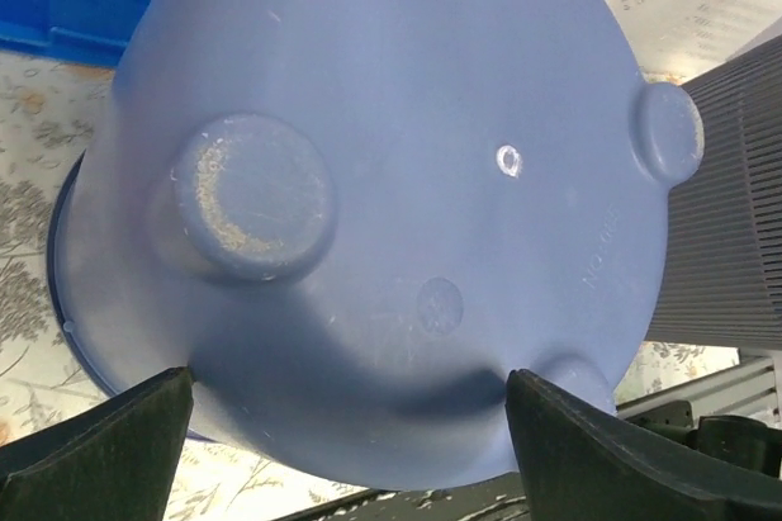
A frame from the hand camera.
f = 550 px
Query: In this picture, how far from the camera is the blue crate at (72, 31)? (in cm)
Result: 32.4 centimetres
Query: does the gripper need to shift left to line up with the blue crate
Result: yep
